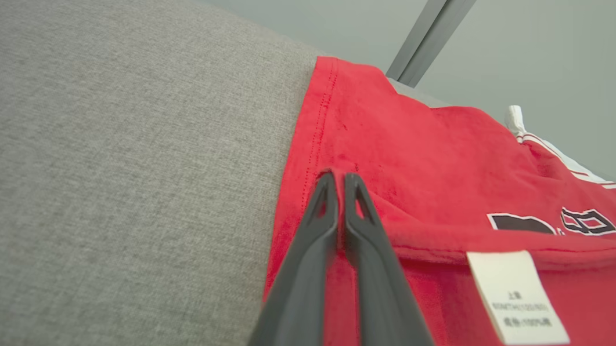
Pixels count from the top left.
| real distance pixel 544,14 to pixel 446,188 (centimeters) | 53.1 |
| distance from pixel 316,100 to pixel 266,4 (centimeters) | 41.8 |
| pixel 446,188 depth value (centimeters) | 18.4 |
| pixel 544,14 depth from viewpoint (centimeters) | 45.9 |
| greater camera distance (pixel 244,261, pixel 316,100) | pixel 316,100 |
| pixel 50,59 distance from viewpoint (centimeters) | 15.6 |
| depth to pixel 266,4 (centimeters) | 51.0 |
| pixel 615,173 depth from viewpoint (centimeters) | 70.7 |
